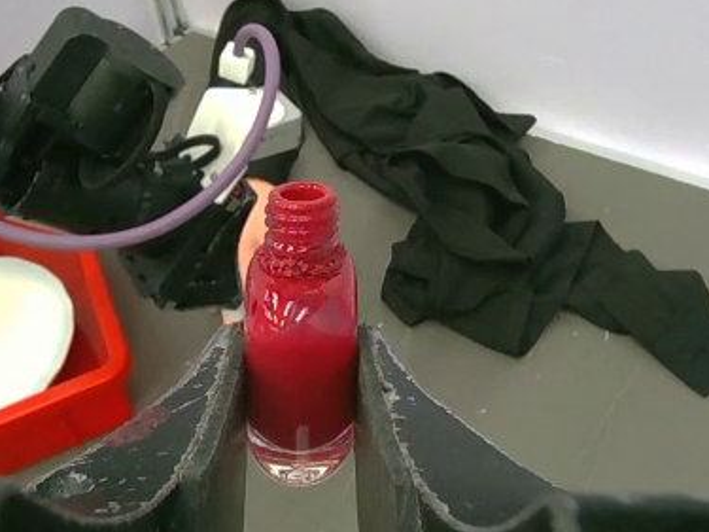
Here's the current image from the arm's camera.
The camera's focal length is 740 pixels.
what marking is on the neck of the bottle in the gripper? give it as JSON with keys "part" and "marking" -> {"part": "bottle neck", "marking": "screw thread ridges"}
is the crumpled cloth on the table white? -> No, the crumpled cloth is black.
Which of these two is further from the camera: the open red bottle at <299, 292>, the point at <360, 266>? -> the point at <360, 266>
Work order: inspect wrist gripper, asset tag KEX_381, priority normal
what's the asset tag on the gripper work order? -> KEX_381
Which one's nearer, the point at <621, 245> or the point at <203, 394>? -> the point at <203, 394>
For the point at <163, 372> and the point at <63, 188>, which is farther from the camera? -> the point at <163, 372>
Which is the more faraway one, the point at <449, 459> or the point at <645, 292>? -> the point at <645, 292>
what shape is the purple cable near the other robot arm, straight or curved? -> curved, in an arch
